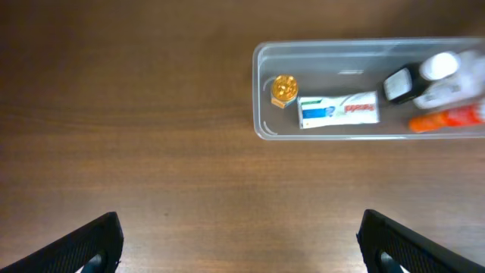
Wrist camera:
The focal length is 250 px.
Is the gripper's aim off the gold lid at (x=285, y=86) by no more than 50 millimeters?
No.
Give me the side offset to the white cap at (x=440, y=65), measured from the fingertips. Use mm.
Right: 249 millimeters.
After a 600 millimeters push forward along its pointing axis, is the end effector still shy of the gold lid at (x=285, y=86)?
No.
For the tool to point directly at the white cap at (x=440, y=65), does it move up or down in the camera picture?
Up.
